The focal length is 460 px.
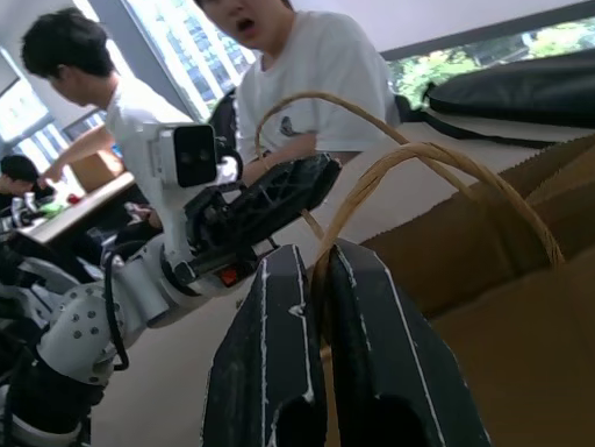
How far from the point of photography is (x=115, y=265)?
1.128 ft

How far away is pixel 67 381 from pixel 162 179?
16.3 centimetres

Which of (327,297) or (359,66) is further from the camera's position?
(359,66)

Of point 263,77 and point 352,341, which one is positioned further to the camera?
point 263,77

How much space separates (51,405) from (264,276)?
32.3 centimetres

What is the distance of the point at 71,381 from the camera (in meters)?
0.324

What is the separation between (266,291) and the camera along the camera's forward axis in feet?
0.245

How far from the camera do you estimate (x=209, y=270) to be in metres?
0.303

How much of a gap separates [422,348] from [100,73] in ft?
3.883

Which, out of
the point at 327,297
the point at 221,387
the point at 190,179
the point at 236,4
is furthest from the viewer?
the point at 236,4

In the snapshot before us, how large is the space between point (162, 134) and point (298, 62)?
2.170ft

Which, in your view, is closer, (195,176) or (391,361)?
(391,361)

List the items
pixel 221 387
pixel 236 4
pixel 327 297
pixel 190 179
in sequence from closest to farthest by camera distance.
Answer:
1. pixel 221 387
2. pixel 327 297
3. pixel 190 179
4. pixel 236 4

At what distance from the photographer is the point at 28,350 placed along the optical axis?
1.090 feet

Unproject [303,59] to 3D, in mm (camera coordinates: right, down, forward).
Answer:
(12, -321, 891)

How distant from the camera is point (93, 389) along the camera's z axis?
337mm

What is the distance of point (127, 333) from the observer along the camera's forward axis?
1.091 feet

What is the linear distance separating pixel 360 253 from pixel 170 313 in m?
0.283

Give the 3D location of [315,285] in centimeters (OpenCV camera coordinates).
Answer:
(0.3, 1.2, 9.0)

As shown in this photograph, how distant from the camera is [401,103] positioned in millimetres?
906

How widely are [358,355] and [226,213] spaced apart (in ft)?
0.760

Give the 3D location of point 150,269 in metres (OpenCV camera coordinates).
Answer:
(-0.110, 0.034, 0.336)

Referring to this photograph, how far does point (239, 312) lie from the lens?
0.075 metres
